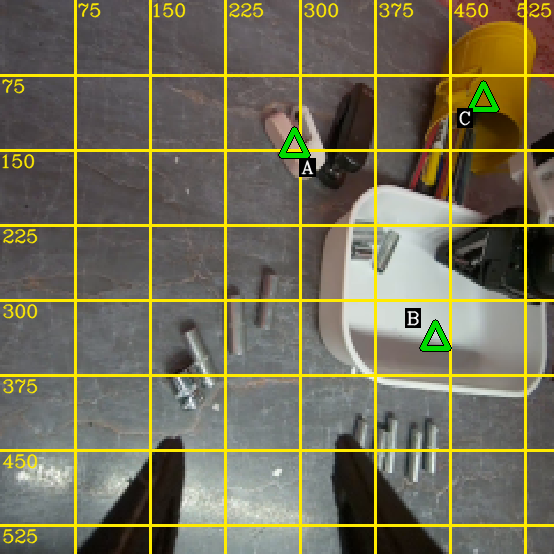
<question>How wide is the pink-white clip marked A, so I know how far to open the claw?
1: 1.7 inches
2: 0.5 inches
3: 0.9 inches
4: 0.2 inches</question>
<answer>1</answer>
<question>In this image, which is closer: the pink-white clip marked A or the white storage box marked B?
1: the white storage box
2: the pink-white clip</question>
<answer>2</answer>
